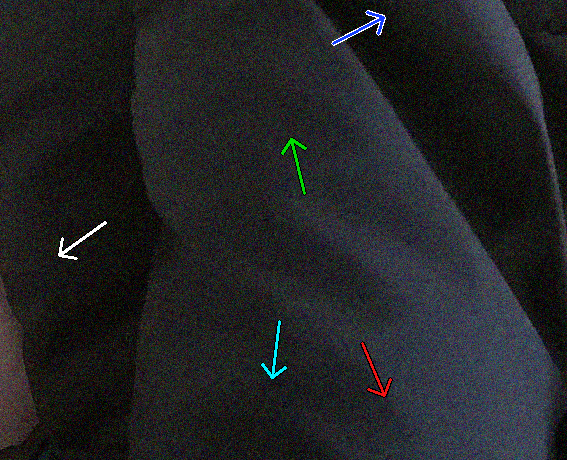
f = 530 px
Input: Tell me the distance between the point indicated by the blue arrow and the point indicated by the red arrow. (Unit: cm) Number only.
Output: 6.6
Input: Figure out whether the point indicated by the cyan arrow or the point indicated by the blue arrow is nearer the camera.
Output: point indicated by the cyan arrow
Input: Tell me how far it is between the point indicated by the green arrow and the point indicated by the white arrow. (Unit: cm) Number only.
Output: 5.2
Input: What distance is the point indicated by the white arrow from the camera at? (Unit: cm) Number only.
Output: 9.8
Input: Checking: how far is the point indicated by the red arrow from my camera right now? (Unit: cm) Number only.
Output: 7.0
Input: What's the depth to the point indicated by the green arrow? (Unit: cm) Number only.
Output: 7.9
